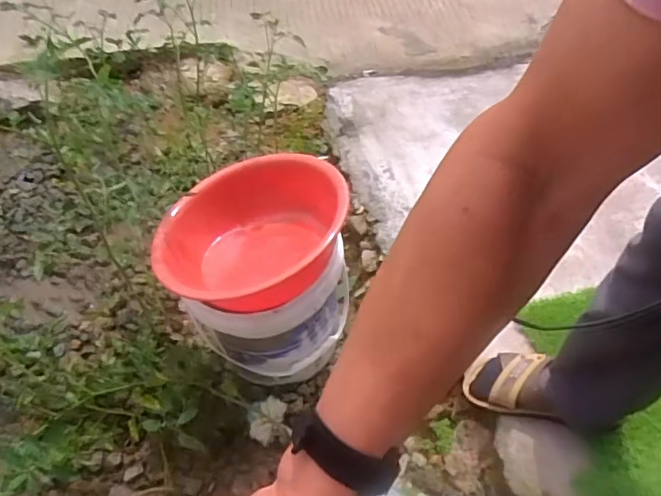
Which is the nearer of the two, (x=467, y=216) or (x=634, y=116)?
(x=634, y=116)

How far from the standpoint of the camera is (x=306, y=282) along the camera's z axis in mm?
899

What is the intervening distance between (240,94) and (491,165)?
1.541 metres

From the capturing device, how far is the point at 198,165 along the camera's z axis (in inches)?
57.93

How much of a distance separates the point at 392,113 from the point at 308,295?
783 millimetres

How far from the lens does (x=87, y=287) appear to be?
4.115ft

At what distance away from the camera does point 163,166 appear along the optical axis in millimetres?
1480

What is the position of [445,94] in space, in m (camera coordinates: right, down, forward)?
(0.326, -0.436, 1.583)

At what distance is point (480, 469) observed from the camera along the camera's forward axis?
0.985 m

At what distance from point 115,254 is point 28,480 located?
20.34 inches

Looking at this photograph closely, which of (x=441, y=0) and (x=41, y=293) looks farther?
(x=441, y=0)

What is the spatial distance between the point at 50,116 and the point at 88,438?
37.45 inches

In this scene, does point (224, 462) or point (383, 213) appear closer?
point (224, 462)

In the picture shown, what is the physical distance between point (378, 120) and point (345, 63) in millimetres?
314

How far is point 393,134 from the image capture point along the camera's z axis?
145.1cm

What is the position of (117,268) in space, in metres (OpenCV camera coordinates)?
(-0.490, 0.048, 1.282)

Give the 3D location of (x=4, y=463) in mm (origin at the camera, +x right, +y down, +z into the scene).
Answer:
(-555, 368, 949)

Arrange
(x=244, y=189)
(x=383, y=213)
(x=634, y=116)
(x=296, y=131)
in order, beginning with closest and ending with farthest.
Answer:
(x=634, y=116) → (x=244, y=189) → (x=383, y=213) → (x=296, y=131)

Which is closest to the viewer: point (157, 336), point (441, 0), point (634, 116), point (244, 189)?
point (634, 116)

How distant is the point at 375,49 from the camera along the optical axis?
1802 millimetres

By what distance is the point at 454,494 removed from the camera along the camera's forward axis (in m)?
0.974

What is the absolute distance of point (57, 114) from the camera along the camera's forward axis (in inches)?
60.53

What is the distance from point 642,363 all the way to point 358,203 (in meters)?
0.738
